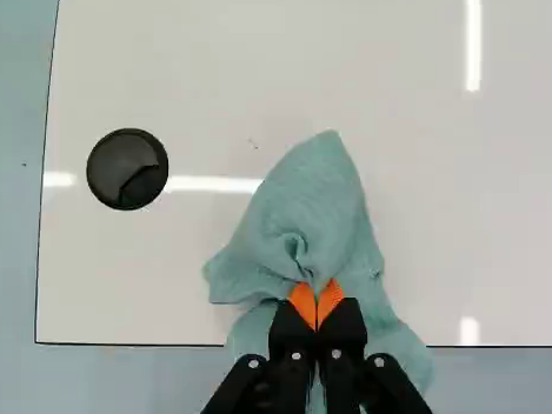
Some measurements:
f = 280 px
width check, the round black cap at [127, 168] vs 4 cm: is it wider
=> Yes
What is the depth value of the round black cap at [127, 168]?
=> 30.5 cm
